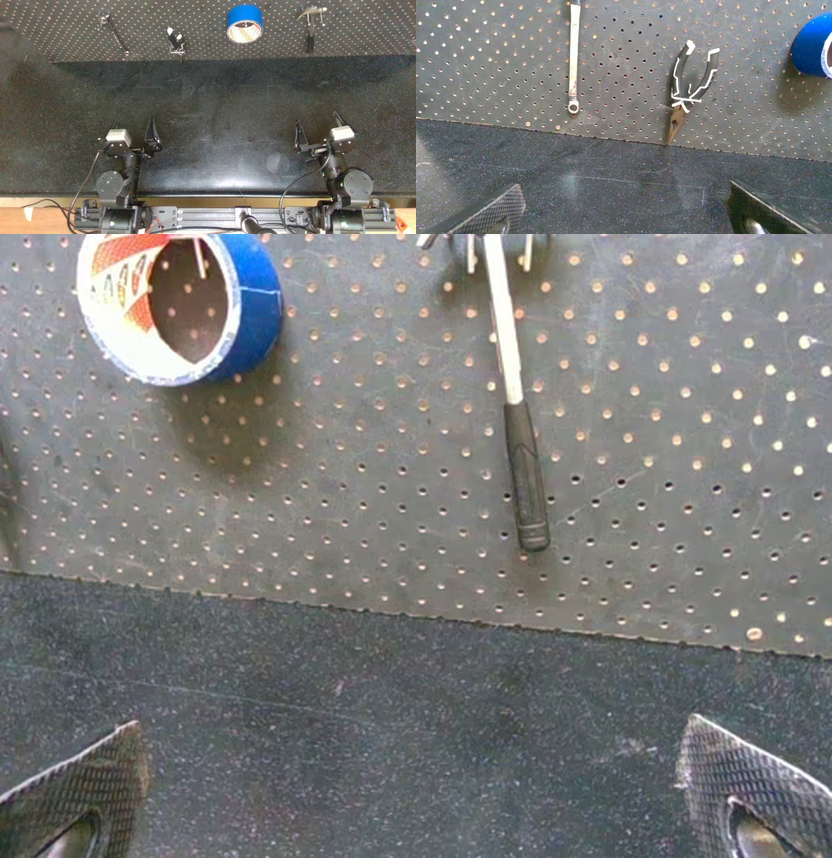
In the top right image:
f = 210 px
**Question:** Going 30 centimeters along the direction the fingers point: short of the blue tape roll at column 814, row 46 still? Format: JSON
**Answer:** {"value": false}

**Question:** Project the fingertip-to-wrench at column 572, row 55 vector onto the approach axis: how long is it in cm? Format: JSON
**Answer:** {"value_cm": 24.8}

**Question:** I need to line up with the blue tape roll at column 814, row 46. How far sideways in cm? Format: JSON Positive means right.
**Answer:** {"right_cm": 24.4}

